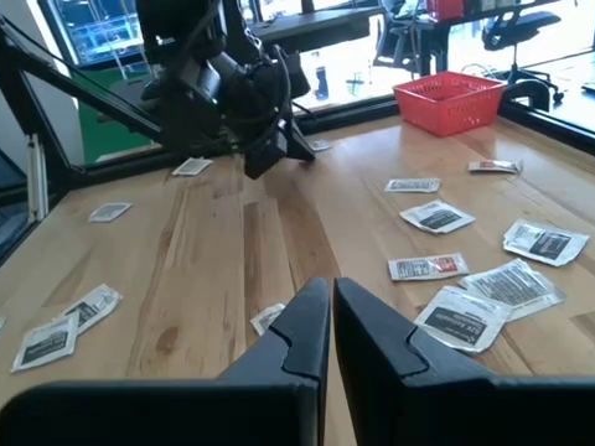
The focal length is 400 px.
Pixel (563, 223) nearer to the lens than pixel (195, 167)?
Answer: yes
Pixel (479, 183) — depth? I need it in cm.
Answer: I'd estimate 44.9 centimetres.
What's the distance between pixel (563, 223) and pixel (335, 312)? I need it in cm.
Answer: About 34.9 centimetres.
